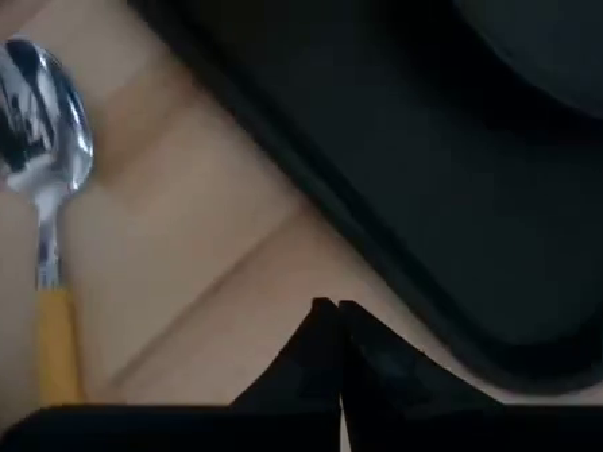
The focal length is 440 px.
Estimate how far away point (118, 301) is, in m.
0.186
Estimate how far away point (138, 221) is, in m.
0.184
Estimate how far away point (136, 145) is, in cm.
18.0
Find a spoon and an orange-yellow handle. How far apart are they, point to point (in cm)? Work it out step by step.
Spoon: pixel (37, 132), depth ~ 16.9 cm
Orange-yellow handle: pixel (61, 390), depth ~ 17.5 cm
Difference in the image plane ~ 10.3 cm
Depth difference = 17.5 - 16.9 = 0.6 cm
Straight-line distance = sqrt(difference in the image plane**2 + depth difference**2) = sqrt(10.3**2 + 0.6**2) = 10.3 cm
